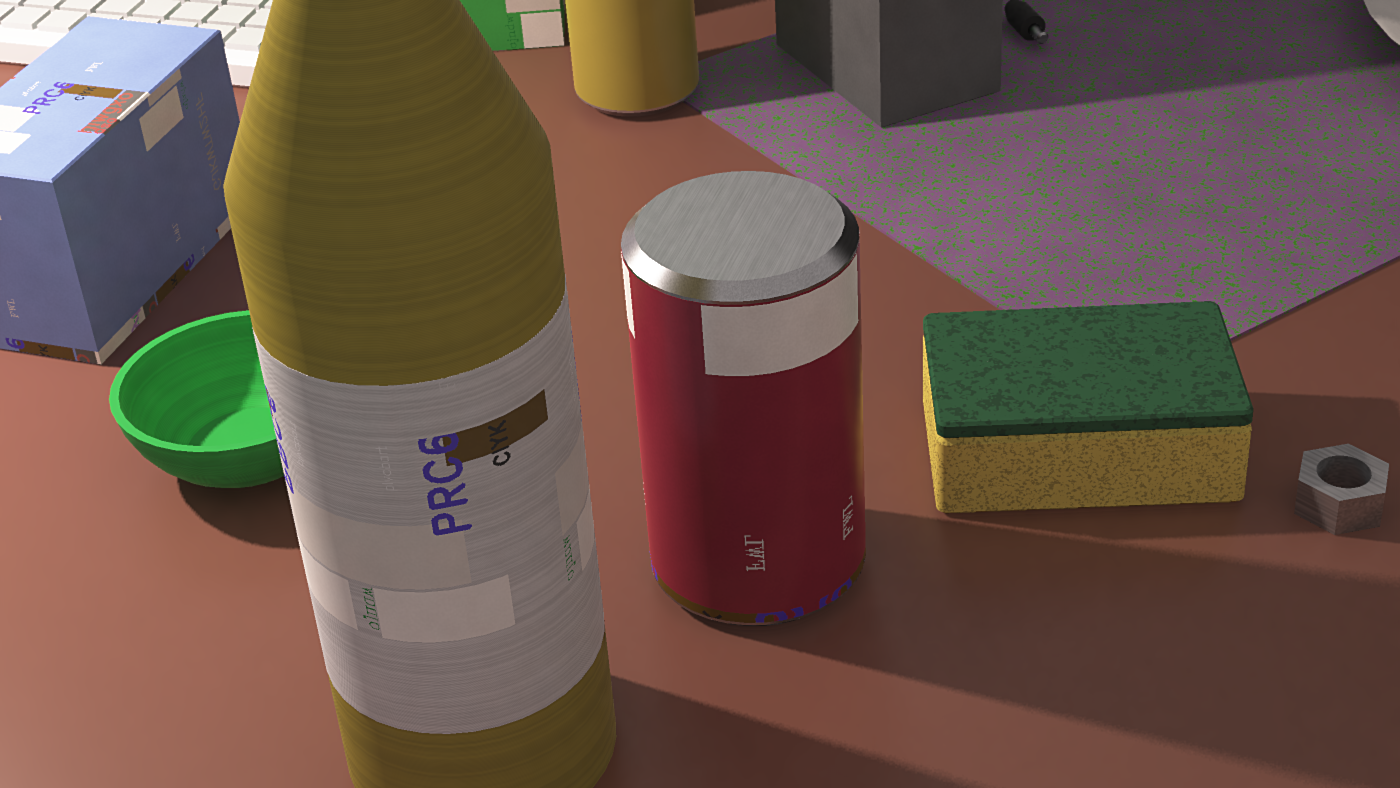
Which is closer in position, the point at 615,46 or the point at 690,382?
the point at 690,382

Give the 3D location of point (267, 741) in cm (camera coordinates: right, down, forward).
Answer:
(-12.3, 9.9, 61.6)

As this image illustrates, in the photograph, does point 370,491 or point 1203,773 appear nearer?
point 370,491

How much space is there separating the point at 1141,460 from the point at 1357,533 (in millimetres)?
69

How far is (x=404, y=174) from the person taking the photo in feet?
1.542

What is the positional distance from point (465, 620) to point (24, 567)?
0.217m

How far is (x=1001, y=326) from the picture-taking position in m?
0.700

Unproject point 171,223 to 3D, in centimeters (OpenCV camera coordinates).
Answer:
(-19.7, -6.4, 80.8)

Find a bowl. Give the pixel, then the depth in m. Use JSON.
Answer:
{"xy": [200, 404], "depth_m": 0.740}

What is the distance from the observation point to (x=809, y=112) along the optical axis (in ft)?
2.946

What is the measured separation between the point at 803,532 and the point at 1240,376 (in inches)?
6.01

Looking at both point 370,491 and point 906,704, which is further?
point 906,704

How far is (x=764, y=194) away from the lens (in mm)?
608

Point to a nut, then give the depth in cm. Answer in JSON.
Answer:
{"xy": [1341, 489], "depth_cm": 65.8}

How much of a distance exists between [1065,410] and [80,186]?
0.346 metres

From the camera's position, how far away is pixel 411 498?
512 mm

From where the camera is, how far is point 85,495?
71.6cm

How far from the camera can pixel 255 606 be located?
2.180 feet

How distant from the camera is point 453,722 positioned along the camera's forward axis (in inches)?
21.85
